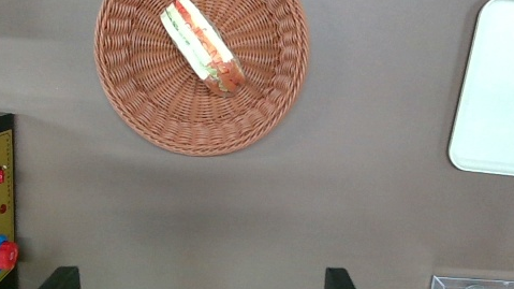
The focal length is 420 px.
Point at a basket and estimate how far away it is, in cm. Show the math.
Location: (133, 82)
Endpoints: (94, 45), (308, 45)
Size in pixels = 308 - 94 = 214 px
Physical size ≈ 29.1 cm
Distance from the camera = focal length × physical size / size in pixels = 420 × 29.1 / 214 = 57.1 cm
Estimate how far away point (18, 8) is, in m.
0.607
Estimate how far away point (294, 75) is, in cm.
58.2
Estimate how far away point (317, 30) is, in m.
0.617
